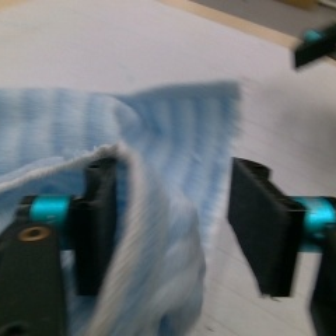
What's the distance to the spot at column 283, row 108 from the camera position?
[a] 6.2 inches
[b] 3.1 inches
[c] 1.6 inches
[d] 12.4 inches
Answer: d
What's the distance to the spot at column 248, row 310 from the camera position?
[a] 3.4 inches
[b] 12.0 inches
[c] 6.4 inches
Answer: c
What's the distance to the spot at column 271, row 74 from the camera position?
[a] 21.1 inches
[b] 6.6 inches
[c] 9.7 inches
[d] 14.3 inches
Answer: d
What's the distance to the spot at column 293, row 268 from the camera position?
[a] 1.9 inches
[b] 1.2 inches
[c] 4.7 inches
[d] 3.0 inches
Answer: d
What's the distance to the spot at column 73, row 220 from the camera position?
[a] 2.9 inches
[b] 4.4 inches
[c] 6.7 inches
[d] 2.0 inches
Answer: a
What's the distance to the spot at column 245, row 87 from the camera position?
[a] 8.8 inches
[b] 13.0 inches
Answer: b
i need the depth for the spot at column 196, row 185
[a] 8.1 inches
[b] 16.9 inches
[c] 3.9 inches
[d] 35.5 inches
Answer: a
how far is it the spot at column 283, row 108 to the spot at column 271, row 74
[a] 2.7 inches
[b] 5.5 inches
Answer: a
